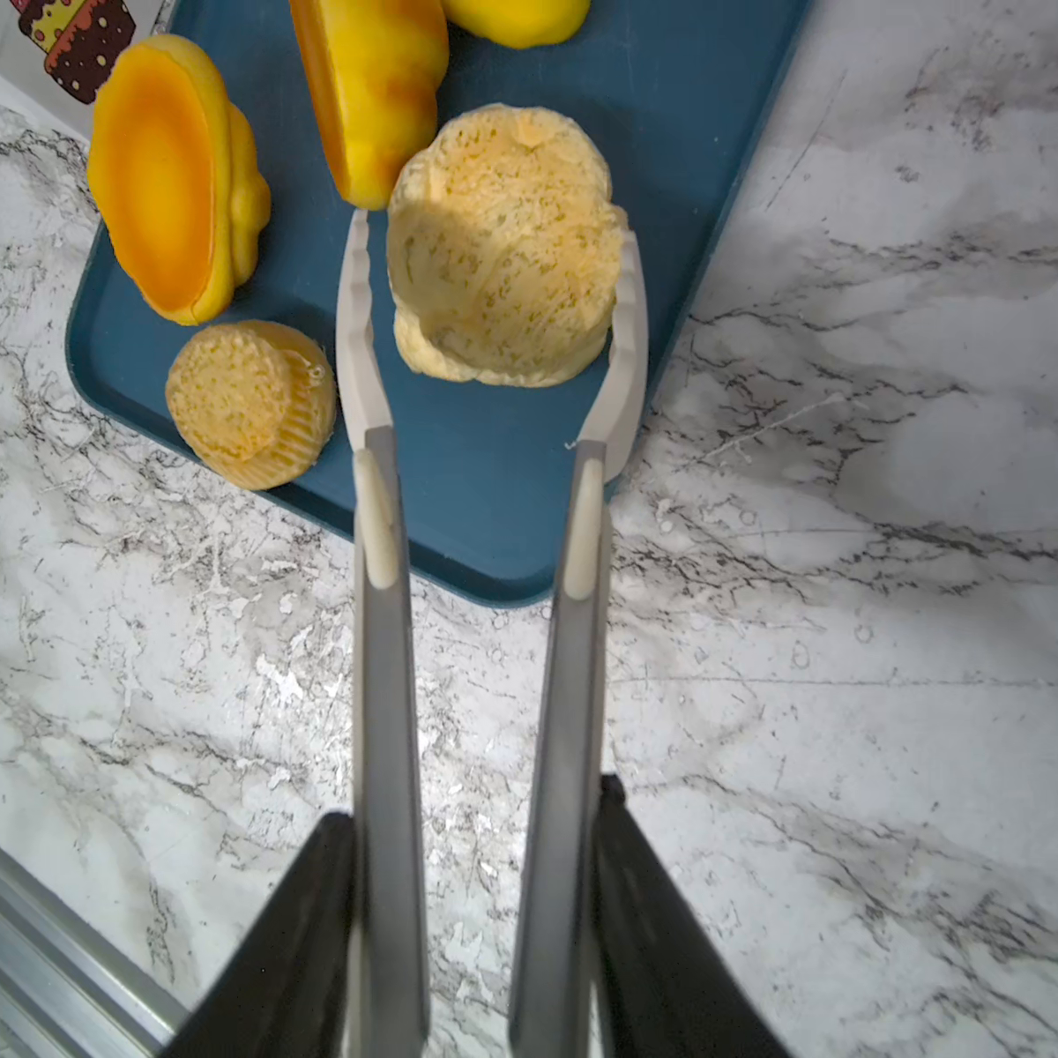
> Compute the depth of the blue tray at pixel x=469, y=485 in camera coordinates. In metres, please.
In camera coordinates, the blue tray at pixel x=469, y=485 has a depth of 0.245 metres.
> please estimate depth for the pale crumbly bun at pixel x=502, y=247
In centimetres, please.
In this image, the depth of the pale crumbly bun at pixel x=502, y=247 is roughly 17.8 centimetres.
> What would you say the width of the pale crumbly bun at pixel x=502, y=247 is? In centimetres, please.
For the pale crumbly bun at pixel x=502, y=247, the width is 7.2 centimetres.
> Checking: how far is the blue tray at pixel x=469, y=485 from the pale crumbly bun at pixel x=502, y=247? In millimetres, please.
The actual distance between the blue tray at pixel x=469, y=485 and the pale crumbly bun at pixel x=502, y=247 is close to 92 millimetres.
